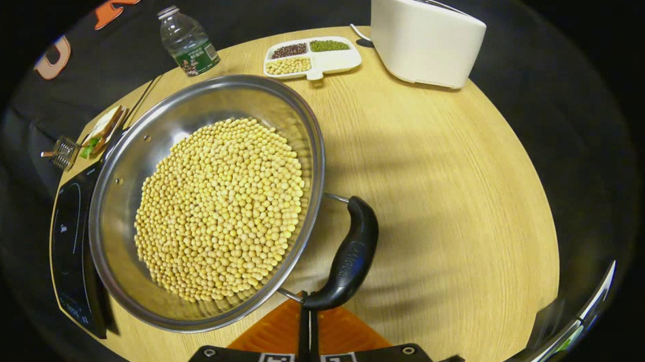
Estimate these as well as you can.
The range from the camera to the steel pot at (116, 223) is 19.0 cm.
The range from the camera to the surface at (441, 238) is 18.3 cm.
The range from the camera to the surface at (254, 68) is 36.5 cm.
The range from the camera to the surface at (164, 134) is 24.2 cm.
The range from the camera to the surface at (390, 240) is 18.9 cm.
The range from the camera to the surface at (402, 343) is 14.0 cm.
